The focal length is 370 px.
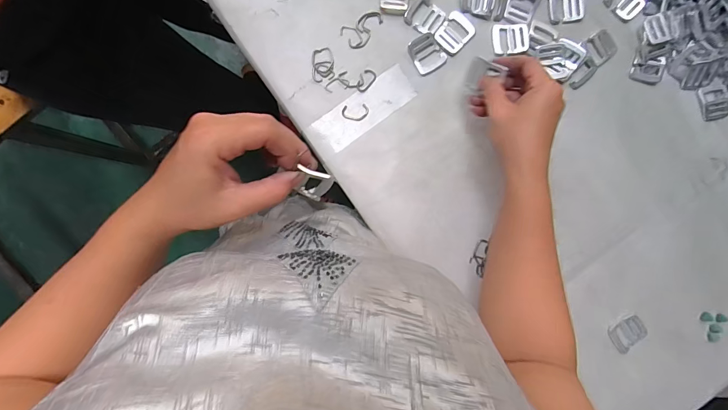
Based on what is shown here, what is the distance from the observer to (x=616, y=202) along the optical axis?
475mm

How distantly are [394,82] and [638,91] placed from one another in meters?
0.317

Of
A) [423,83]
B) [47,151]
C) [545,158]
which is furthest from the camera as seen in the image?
[47,151]

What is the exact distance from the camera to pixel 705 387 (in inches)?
19.08

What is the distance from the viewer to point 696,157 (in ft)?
1.564

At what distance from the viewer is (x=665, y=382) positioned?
1.609 ft

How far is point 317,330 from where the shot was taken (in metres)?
0.207

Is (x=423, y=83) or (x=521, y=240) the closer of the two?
(x=521, y=240)

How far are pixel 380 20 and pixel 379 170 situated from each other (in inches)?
7.18

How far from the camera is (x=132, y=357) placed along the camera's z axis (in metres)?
0.176

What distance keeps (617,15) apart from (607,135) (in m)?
0.153

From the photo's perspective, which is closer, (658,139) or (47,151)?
(658,139)

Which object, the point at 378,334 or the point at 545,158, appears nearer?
the point at 378,334

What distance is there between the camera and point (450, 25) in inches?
17.32

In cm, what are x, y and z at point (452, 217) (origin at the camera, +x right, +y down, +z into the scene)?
(11.1, 1.5, 45.9)

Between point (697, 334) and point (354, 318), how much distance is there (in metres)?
0.535

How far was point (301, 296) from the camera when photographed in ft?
0.690

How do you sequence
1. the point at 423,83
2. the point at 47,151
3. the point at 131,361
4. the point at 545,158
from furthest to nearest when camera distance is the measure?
1. the point at 47,151
2. the point at 423,83
3. the point at 545,158
4. the point at 131,361

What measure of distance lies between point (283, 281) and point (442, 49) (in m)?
0.357

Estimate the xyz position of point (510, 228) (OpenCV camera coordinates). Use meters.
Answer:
(0.145, 0.022, 0.364)

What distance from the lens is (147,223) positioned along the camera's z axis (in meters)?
0.248

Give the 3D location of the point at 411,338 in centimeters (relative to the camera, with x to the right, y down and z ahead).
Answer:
(2.7, 7.6, 21.2)
